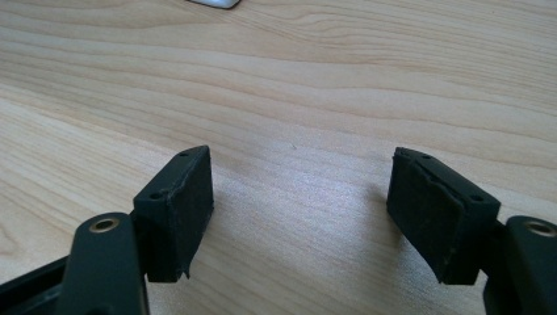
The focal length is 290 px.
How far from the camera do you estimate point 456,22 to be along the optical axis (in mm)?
161

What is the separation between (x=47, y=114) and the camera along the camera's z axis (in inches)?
5.02

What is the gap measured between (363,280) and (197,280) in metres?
0.06

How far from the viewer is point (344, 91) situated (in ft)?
0.45

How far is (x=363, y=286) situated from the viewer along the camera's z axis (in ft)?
0.32

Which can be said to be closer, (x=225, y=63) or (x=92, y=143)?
(x=92, y=143)

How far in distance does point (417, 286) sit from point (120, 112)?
0.14 meters

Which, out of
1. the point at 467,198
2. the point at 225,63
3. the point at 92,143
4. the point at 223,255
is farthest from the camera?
the point at 225,63

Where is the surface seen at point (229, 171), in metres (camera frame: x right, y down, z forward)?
(-0.020, 0.006, 0.116)

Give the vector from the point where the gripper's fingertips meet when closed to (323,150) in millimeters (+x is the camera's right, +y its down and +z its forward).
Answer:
(10, -10, 8)

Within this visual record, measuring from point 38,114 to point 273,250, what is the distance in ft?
0.40

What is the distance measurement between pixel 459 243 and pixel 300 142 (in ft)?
0.23

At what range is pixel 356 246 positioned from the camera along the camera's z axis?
102 millimetres

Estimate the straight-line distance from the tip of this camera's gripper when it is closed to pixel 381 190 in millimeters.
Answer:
33

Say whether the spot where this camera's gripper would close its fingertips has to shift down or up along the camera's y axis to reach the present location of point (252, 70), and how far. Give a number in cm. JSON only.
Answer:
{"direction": "up", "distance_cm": 5.0}

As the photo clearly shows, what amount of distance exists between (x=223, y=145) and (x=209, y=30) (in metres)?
0.07

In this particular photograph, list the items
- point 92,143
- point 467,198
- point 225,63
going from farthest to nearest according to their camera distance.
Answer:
point 225,63
point 92,143
point 467,198

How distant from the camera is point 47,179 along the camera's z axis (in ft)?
0.37

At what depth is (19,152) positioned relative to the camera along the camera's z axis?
0.12 m

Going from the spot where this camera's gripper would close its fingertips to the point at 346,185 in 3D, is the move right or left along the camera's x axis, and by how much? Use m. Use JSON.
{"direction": "right", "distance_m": 0.018}

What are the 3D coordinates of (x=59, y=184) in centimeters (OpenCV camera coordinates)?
(-8.6, 1.1, 11.2)

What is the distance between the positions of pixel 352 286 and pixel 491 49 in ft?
0.48

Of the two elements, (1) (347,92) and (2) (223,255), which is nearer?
(2) (223,255)

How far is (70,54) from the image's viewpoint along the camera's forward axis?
0.14m

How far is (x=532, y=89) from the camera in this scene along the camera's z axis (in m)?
0.14

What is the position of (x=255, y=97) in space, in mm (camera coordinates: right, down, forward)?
(-11, -28, 134)
